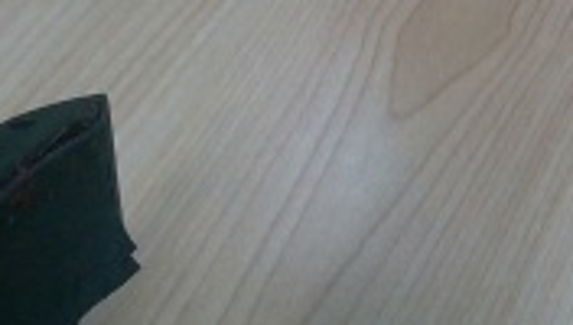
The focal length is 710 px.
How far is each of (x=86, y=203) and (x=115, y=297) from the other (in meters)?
0.05

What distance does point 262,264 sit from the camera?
0.430 ft

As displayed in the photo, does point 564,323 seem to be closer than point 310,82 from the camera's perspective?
Yes

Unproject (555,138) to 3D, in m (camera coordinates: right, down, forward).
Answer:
(0.052, -0.005, 0.132)

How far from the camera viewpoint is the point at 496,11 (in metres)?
0.15

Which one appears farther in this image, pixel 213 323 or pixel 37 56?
pixel 37 56

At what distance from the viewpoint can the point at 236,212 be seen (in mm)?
138

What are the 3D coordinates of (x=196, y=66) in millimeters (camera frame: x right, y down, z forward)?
(-20, -22, 162)

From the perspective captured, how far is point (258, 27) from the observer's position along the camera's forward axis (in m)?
0.17

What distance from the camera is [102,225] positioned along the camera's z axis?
3.65 inches

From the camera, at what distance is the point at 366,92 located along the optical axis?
0.15 metres

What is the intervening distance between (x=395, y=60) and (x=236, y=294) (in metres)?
0.06

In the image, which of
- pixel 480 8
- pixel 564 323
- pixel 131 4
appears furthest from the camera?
pixel 131 4

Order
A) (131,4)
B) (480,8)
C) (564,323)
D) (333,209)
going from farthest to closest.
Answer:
(131,4), (480,8), (333,209), (564,323)

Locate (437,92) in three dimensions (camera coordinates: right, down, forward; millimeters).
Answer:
(32, -15, 144)

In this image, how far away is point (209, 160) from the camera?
0.480ft

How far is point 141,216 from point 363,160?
1.74 inches

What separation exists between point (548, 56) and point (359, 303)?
0.07 meters

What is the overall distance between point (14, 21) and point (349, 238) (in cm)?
10.7

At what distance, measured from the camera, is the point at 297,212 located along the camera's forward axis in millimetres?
135

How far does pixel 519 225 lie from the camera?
4.89 inches

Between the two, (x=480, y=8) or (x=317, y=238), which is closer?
(x=317, y=238)

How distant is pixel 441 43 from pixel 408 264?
0.05 m
